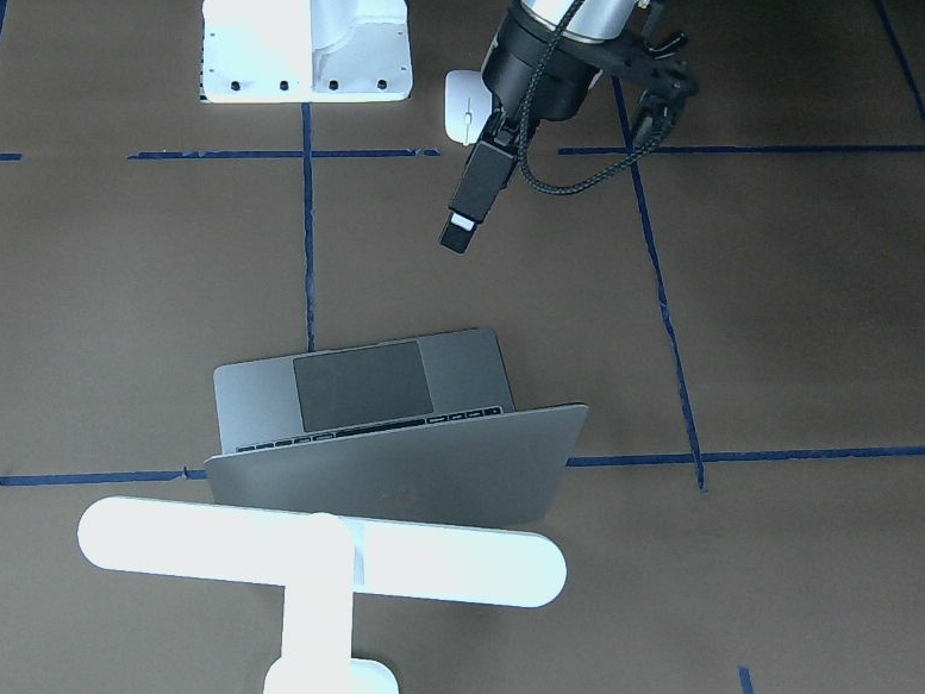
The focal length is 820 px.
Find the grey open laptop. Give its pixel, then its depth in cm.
(430, 435), 64.2 cm
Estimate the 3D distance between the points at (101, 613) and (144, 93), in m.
0.626
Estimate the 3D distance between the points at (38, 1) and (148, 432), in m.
0.628
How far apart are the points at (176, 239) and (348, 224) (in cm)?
19.8
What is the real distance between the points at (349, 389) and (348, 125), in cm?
35.8
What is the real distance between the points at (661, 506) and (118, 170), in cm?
71.7
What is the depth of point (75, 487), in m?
0.818
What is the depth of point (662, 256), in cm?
96.3
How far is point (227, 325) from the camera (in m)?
0.900
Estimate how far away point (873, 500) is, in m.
0.849
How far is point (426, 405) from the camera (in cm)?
85.8
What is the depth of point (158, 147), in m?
0.993
